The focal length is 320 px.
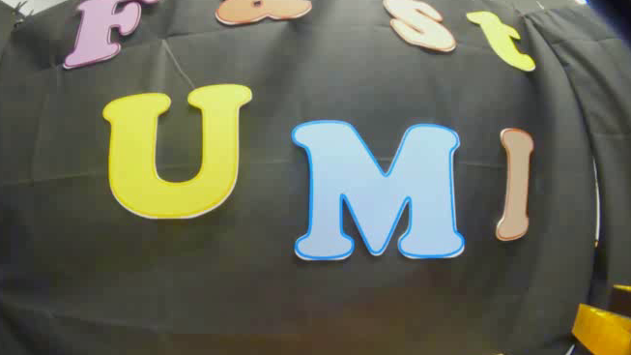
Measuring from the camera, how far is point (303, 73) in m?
0.759

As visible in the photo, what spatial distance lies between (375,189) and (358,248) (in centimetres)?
15.4

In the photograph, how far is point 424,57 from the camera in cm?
81.3

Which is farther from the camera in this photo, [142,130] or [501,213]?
[501,213]

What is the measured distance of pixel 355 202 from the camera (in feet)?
2.231

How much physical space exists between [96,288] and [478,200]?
992 millimetres

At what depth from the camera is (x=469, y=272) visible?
0.725 metres

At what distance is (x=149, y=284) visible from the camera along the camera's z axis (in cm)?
55.5

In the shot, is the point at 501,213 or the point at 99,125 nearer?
the point at 99,125

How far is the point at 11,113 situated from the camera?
1.858 feet

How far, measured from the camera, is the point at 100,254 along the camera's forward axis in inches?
21.34

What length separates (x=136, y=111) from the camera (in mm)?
643

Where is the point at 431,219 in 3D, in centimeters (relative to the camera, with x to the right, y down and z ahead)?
(28.3, 9.8, 70.7)

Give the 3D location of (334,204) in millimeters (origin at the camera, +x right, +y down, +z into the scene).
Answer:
(43, 65, 676)

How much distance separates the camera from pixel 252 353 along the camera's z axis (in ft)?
1.886

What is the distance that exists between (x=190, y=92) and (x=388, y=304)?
74.4 centimetres

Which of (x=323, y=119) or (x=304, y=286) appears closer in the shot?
(x=304, y=286)

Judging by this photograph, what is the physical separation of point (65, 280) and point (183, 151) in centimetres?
45.4

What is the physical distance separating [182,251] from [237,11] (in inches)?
31.19

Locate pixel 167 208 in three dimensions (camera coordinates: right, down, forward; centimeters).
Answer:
(-31.4, 6.8, 60.4)

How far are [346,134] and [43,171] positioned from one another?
2.483ft
